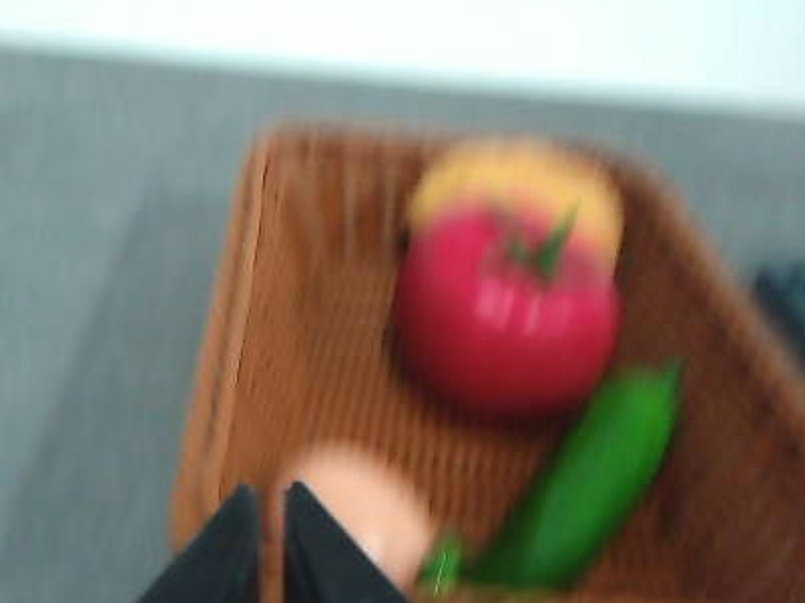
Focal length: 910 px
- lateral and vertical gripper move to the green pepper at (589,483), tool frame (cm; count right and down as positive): [9.8, 8.6]
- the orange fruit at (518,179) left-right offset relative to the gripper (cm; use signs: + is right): 10.6
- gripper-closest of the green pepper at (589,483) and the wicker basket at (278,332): green pepper
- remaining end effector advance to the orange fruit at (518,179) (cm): 28.4
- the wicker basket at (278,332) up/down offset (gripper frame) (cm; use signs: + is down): 6.6
